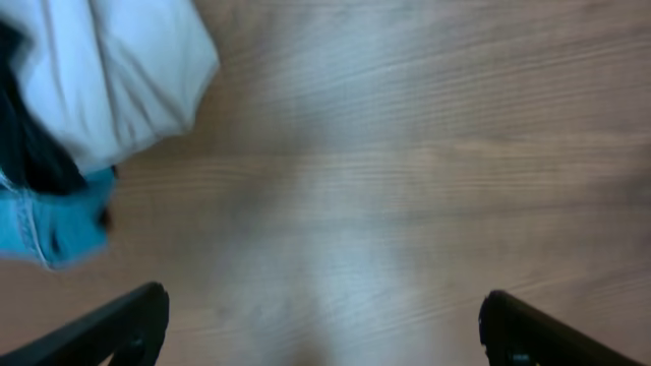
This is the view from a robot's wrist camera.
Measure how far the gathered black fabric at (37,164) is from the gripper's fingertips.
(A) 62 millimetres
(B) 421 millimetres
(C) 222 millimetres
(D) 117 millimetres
(C) 222 millimetres
